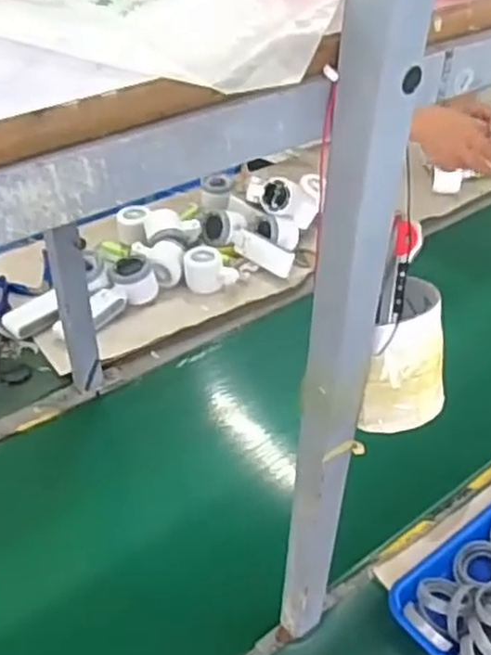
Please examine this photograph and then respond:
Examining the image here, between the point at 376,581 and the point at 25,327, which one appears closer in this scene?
the point at 376,581

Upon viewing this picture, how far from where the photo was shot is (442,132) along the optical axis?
1176mm

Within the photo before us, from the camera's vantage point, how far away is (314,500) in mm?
564

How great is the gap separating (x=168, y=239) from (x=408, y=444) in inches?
18.91

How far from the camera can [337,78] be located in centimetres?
36.3

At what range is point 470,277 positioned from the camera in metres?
1.169

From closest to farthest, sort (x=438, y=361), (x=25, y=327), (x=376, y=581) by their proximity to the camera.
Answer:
(x=438, y=361) < (x=376, y=581) < (x=25, y=327)

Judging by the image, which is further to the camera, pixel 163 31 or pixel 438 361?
pixel 438 361

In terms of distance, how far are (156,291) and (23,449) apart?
0.303 meters

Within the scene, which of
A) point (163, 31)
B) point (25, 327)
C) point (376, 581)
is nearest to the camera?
point (163, 31)

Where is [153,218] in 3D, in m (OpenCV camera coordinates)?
(-0.138, -0.167, 1.166)

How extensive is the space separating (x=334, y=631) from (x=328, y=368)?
381 millimetres

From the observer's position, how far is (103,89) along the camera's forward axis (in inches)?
11.99

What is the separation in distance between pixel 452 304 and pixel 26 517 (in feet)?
2.315

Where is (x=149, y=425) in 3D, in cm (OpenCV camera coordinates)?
(-12.5, 13.4, 99.6)

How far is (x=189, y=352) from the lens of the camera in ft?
3.445

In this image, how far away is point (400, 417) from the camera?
510 millimetres

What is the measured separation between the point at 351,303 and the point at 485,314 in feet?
2.541

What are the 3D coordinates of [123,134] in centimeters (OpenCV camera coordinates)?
(-4.9, -7.9, 31.3)

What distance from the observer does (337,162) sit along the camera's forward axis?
1.264ft

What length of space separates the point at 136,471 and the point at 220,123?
701mm

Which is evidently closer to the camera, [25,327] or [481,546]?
[481,546]

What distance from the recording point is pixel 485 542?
763 millimetres
